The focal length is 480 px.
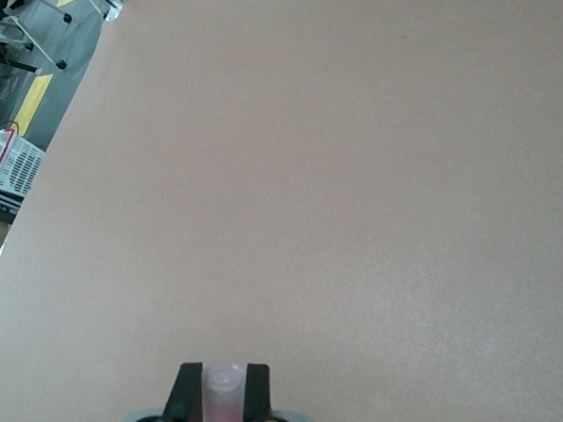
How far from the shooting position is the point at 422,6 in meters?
0.379

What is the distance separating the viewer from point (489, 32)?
33.4 centimetres

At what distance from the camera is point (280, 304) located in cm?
34.7

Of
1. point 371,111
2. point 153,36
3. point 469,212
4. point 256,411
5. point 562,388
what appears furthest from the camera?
point 153,36

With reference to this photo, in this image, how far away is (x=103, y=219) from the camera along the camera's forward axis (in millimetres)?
544

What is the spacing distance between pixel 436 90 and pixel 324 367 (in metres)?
0.204

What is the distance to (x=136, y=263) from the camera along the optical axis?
18.60 inches

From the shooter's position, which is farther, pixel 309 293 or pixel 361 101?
pixel 361 101

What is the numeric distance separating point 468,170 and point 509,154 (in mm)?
24

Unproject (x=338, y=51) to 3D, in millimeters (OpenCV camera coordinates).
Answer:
(48, -135, 415)

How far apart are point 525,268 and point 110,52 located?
2.144ft

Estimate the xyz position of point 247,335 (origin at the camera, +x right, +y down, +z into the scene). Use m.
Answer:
(-0.026, 0.093, 0.354)

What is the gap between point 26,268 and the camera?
0.616m

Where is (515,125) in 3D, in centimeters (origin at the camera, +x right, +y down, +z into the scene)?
(14.0, -5.1, 29.7)

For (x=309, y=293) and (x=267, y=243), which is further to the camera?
(x=267, y=243)

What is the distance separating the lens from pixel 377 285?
309mm

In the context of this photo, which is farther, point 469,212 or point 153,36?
point 153,36

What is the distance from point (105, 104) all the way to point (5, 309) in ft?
1.012

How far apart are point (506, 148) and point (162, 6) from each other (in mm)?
537

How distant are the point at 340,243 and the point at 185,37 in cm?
37.8

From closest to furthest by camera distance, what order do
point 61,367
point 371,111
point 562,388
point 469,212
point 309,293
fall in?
1. point 562,388
2. point 469,212
3. point 309,293
4. point 371,111
5. point 61,367

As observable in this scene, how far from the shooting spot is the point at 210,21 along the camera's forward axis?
0.567 m

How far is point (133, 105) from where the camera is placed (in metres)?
0.602
